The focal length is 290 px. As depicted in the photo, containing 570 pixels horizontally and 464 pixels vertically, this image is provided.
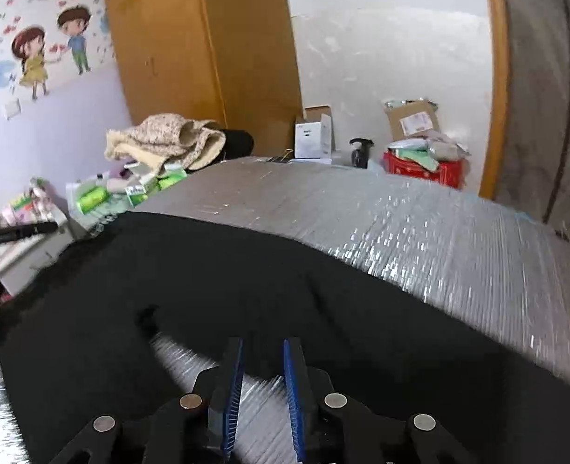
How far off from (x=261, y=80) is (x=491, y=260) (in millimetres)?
1187

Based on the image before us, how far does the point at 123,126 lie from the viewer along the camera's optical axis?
1.470m

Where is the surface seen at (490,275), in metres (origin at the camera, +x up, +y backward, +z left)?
(-0.042, -0.278, -0.246)

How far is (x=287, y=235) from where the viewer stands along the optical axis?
0.377 metres

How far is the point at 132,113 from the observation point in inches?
56.35

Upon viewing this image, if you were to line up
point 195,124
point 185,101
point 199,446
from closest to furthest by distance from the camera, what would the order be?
point 199,446 < point 195,124 < point 185,101

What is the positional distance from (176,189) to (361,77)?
3.517 feet

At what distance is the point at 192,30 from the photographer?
0.886 m

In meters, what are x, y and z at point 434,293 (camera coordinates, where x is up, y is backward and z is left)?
(-0.060, -0.268, -0.157)

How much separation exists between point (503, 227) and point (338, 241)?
0.275 m

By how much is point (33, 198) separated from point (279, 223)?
133.7 cm

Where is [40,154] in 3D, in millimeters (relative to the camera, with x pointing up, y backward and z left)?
(474, -1085, 1277)

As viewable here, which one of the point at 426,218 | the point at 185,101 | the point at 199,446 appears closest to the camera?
the point at 199,446

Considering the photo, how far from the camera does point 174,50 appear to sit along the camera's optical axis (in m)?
0.992

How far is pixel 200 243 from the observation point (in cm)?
35.0

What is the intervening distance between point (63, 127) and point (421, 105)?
174.1 centimetres

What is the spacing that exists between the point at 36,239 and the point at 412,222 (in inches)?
48.80

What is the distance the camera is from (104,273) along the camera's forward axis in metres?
0.327

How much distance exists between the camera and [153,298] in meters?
0.283

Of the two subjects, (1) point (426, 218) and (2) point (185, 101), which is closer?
(1) point (426, 218)

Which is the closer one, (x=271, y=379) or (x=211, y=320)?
(x=271, y=379)

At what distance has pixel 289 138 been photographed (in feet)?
4.770

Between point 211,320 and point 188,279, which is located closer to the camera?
point 211,320
